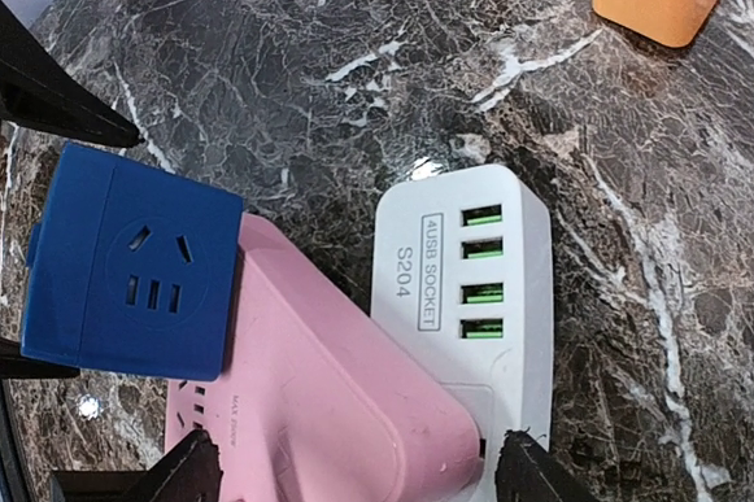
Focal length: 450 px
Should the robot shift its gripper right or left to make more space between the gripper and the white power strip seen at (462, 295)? left
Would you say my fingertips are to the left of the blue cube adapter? no
